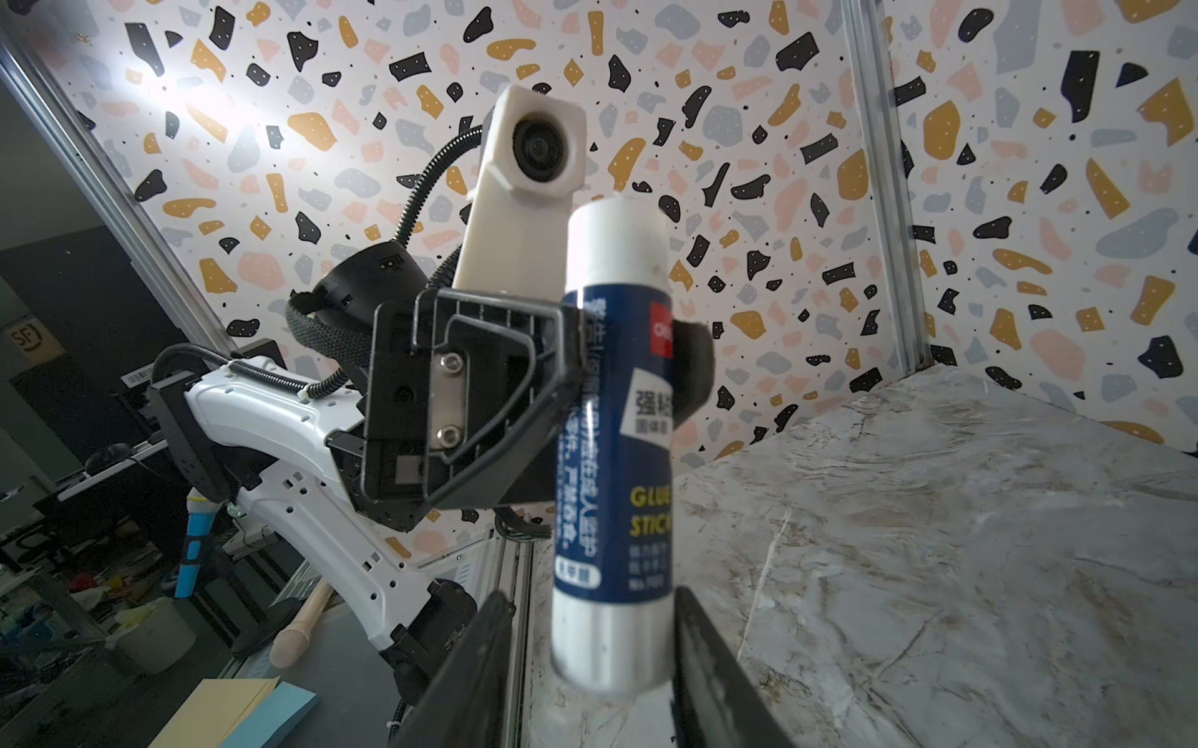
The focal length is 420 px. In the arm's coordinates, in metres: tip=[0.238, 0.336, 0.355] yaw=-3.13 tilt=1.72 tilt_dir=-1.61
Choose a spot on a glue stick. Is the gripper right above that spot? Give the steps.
Glue stick: at (613, 454)
Going straight down, the gripper lands: below the image
Gap right in the image ~ 0.018 m
Gap up in the image ~ -0.004 m
Image right, in the arm's axes = (cos(yaw), sin(yaw)) = (cos(-3.13), sin(-3.13)) = (-1.000, -0.012)
Image up, in the arm's axes = (-sin(yaw), cos(yaw)) = (0.012, -1.000)
Move = gap right * image right + gap up * image up = 0.018 * (-1.000, -0.012) + (-0.004) * (0.012, -1.000) = (-0.018, 0.004) m
Goal = tip + move = (0.238, 0.336) + (-0.018, 0.004) = (0.220, 0.340) m
Length of the move = sqrt((-0.018)**2 + 0.004**2) = 0.018 m
Lined up (within 0.02 m)? 0.018 < 0.02, so yes
